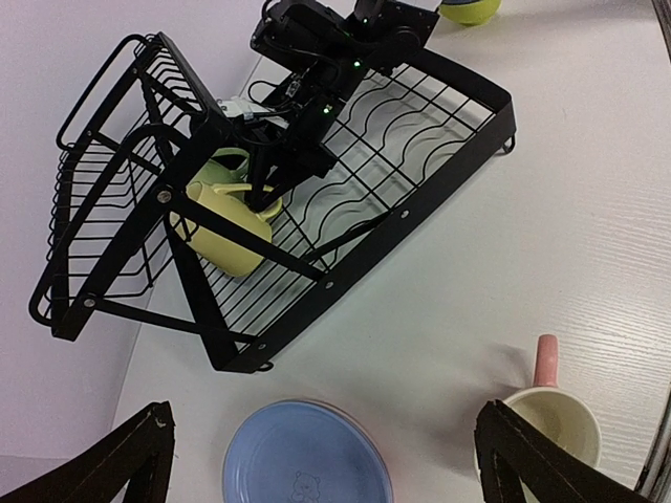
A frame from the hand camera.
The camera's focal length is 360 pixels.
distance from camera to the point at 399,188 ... 37.5 cm.
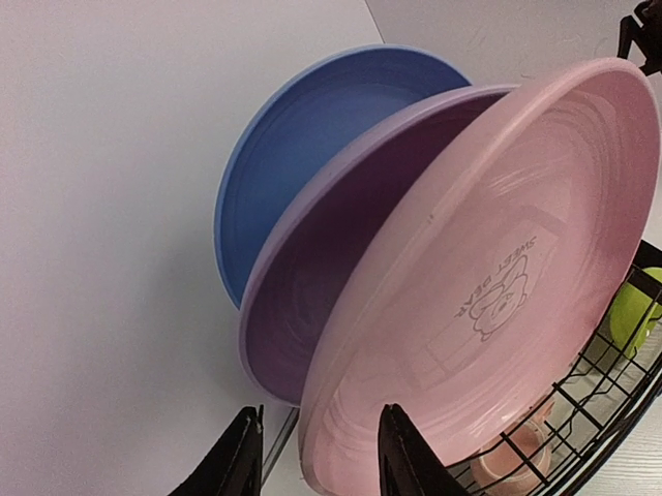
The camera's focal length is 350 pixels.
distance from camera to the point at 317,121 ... 17.1 cm.
